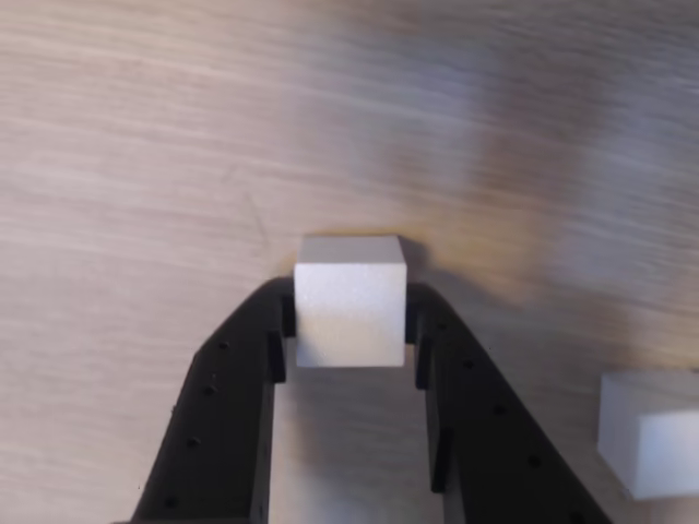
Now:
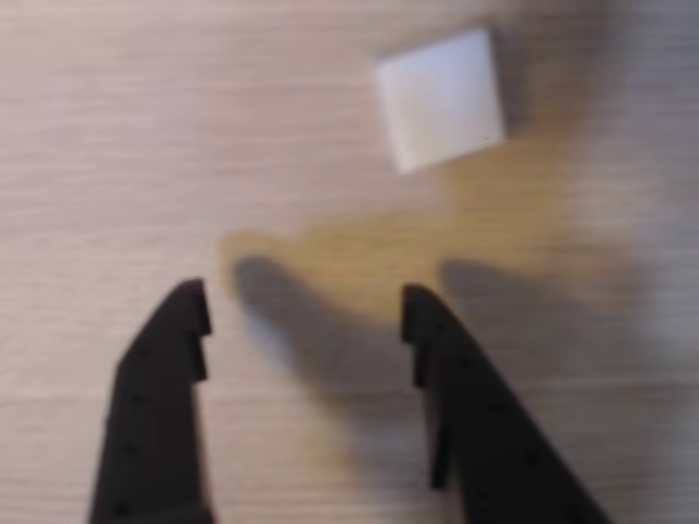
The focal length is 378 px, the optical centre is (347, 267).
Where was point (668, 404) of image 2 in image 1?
out of view
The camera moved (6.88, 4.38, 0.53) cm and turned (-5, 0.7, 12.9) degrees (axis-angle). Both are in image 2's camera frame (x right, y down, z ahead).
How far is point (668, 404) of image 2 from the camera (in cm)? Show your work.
Same point in image 1: out of view, so can't triangulate
Depth by eye: about 13.7 cm
